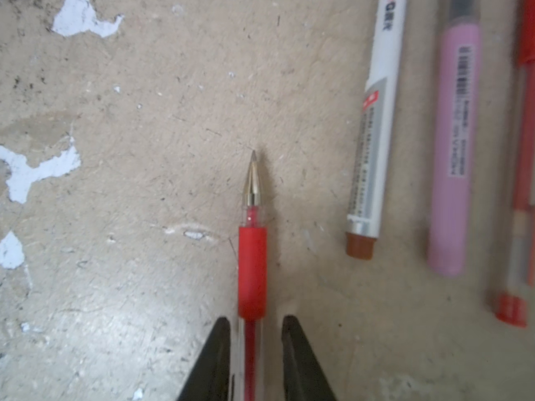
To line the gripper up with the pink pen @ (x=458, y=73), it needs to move 7.0 cm to the right.
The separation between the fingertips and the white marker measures 5.6 cm.
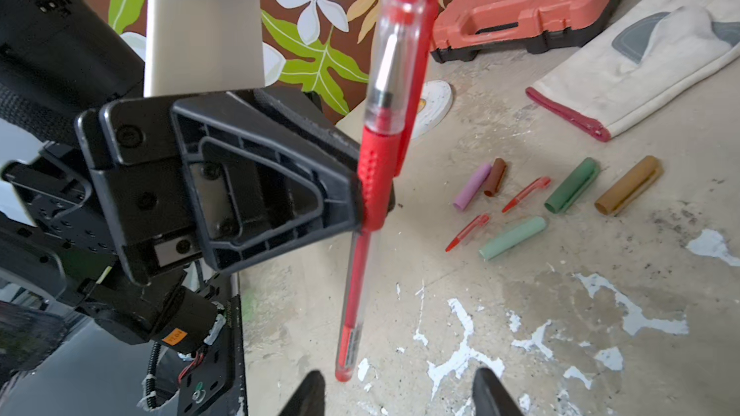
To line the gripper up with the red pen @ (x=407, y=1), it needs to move 0.2 cm to the right.
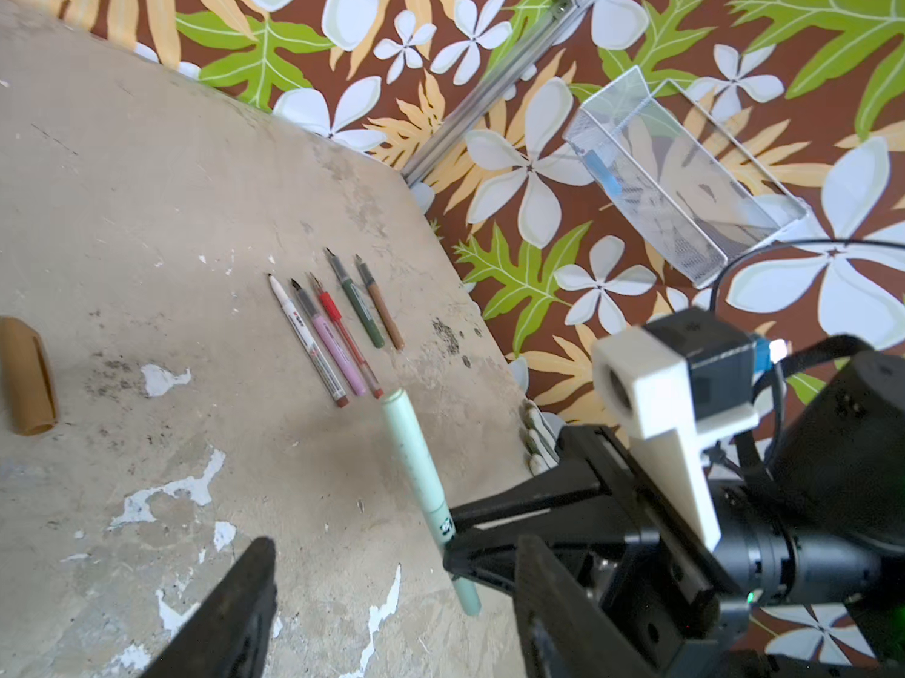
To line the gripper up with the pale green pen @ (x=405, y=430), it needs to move 0.3 cm to the right.
